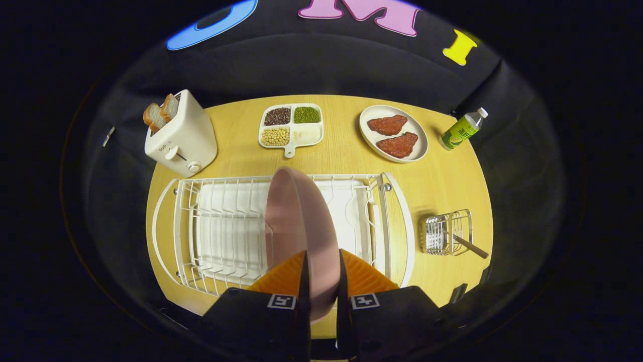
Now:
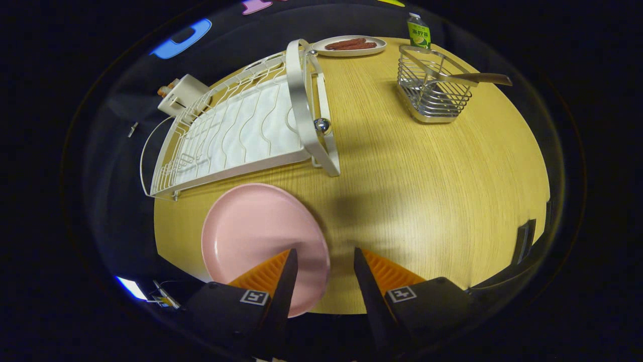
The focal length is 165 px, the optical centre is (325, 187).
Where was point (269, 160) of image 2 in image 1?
hidden
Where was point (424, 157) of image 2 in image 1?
[422, 275]
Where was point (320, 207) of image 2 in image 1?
hidden
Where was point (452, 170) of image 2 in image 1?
[432, 279]
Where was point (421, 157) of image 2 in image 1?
[420, 275]
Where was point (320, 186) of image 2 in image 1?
hidden
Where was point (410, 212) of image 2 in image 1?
hidden
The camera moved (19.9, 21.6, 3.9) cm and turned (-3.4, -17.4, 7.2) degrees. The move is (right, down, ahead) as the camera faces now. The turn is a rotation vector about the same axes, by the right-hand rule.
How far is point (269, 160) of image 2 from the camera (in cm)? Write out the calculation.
In image 1: hidden, so can't triangulate
Depth by eye ≈ 15.2 cm
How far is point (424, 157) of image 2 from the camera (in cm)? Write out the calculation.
In image 1: (422, 275)
Lens distortion: too large to triangulate
Depth by eye ≈ 16.2 cm
